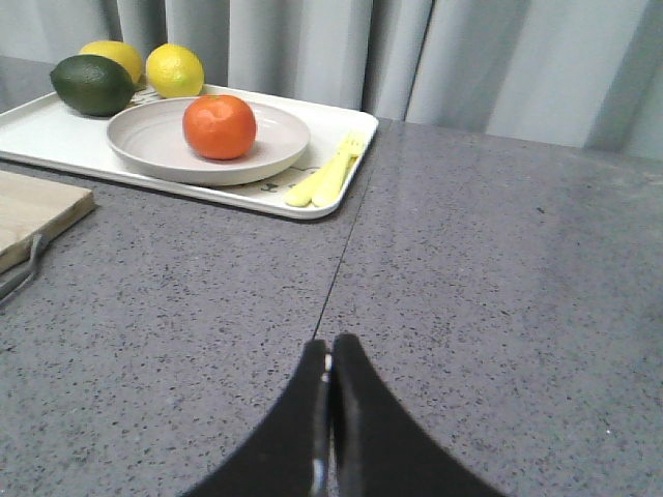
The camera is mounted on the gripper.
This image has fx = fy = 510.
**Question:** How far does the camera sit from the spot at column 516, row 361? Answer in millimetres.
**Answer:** 306

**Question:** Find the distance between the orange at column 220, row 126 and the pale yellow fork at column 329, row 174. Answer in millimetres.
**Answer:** 112

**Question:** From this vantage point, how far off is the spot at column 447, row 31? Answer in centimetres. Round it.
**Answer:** 59

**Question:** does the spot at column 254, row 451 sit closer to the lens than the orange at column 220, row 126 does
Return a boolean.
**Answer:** true

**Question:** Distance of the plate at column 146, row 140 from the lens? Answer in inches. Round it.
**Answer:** 21

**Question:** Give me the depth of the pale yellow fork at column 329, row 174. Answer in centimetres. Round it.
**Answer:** 48

